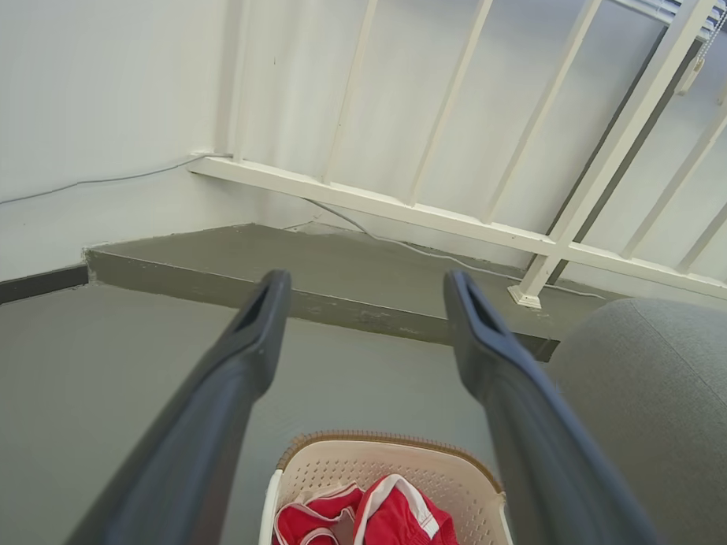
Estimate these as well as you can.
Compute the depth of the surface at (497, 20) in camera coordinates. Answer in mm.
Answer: 734 mm
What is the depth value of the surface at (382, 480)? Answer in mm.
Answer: 462 mm
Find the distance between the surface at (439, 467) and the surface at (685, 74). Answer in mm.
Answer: 938 mm
